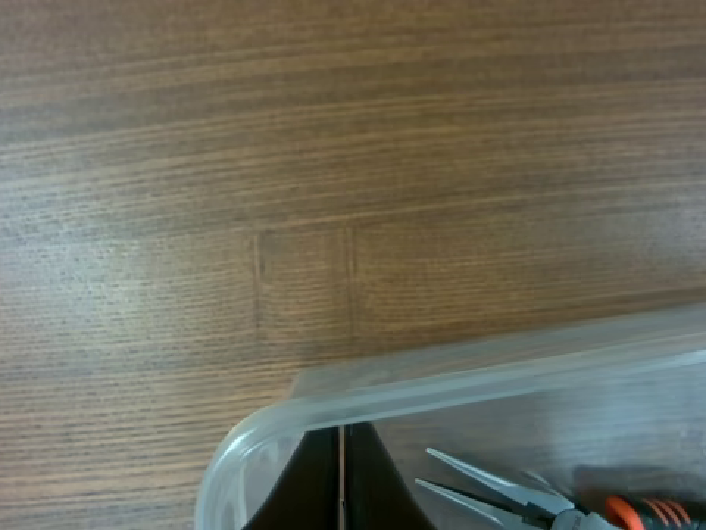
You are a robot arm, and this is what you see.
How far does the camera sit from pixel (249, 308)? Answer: 18.5 cm
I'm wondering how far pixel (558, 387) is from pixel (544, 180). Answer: 8.3 cm
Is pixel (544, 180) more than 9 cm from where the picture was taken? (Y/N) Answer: Y
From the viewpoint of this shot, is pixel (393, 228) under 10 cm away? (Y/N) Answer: N
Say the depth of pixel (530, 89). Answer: 19.3 cm
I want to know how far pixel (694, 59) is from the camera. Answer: 19.7 cm
